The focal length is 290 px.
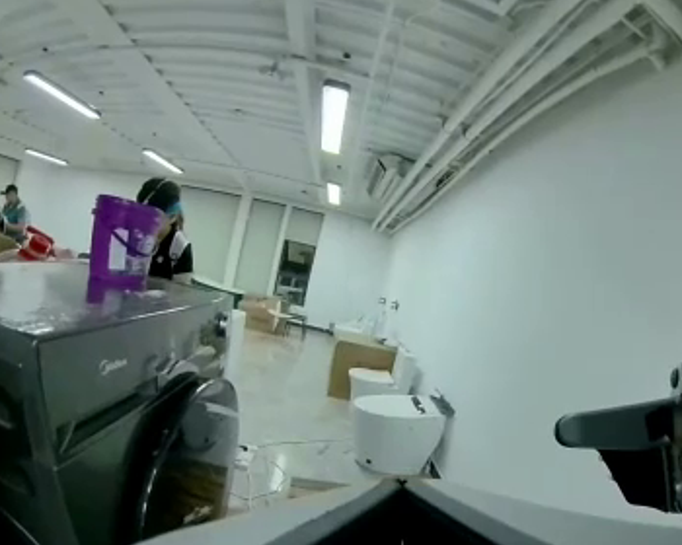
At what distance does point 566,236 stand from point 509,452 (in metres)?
1.118

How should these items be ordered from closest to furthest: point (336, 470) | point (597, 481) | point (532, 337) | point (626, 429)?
point (626, 429)
point (597, 481)
point (532, 337)
point (336, 470)

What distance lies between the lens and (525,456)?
0.979m

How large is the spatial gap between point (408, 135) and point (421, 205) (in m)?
1.266

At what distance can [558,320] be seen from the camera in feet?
3.602

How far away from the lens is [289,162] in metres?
4.576

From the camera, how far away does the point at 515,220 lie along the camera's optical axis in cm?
169.6

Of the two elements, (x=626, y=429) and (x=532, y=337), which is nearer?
(x=626, y=429)

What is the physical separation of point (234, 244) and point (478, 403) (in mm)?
4821

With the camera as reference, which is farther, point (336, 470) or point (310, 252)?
point (310, 252)

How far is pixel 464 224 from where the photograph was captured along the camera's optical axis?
249.6cm

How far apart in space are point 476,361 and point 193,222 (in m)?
5.478

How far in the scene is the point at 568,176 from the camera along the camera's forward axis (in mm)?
1285

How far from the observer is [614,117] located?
1004 mm

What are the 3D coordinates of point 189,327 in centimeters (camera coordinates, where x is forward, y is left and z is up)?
(51.0, 27.3, -9.0)

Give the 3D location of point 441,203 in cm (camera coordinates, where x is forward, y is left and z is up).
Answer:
(330.7, -112.7, 83.1)

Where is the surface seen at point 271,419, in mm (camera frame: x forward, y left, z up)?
(2216, 603, -1172)

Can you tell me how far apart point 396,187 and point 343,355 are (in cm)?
226.8

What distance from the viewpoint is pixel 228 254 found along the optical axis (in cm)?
531.3

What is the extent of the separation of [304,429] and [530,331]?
6.004 ft

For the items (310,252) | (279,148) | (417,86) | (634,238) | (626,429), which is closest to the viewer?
(626,429)

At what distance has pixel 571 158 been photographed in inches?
50.38

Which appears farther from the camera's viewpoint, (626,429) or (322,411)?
(322,411)
